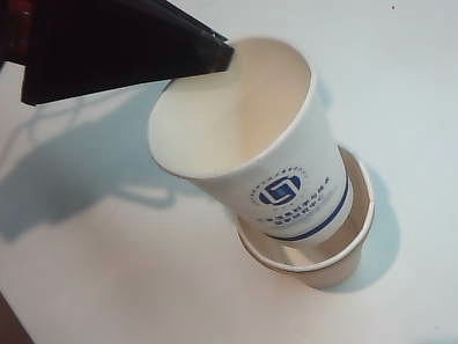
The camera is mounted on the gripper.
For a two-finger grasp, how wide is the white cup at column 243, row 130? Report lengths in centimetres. roughly 6.6 centimetres
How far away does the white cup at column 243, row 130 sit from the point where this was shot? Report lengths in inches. roughly 9.9 inches
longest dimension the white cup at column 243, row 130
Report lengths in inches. roughly 3.8 inches
